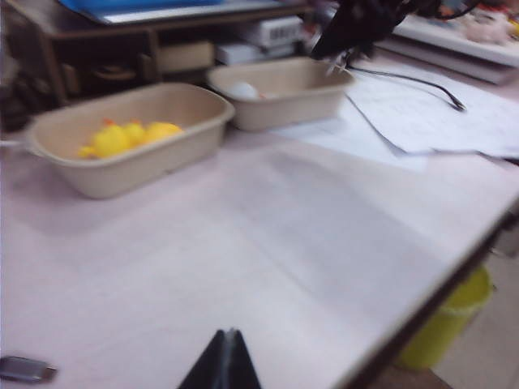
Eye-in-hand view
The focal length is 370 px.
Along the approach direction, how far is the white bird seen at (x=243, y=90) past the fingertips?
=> 39.0 cm.
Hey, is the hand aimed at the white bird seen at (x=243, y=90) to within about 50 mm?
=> Yes.
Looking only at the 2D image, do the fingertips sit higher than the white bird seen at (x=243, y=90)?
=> No.
